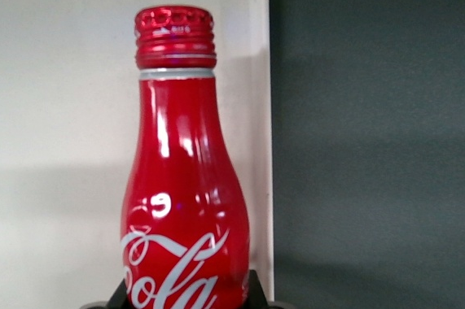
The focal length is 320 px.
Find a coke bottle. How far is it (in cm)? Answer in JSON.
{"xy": [182, 202], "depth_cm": 10.0}
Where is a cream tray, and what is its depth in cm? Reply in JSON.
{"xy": [34, 144], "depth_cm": 19.2}
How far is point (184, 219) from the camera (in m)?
0.101
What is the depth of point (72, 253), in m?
0.198
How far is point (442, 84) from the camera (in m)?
0.156
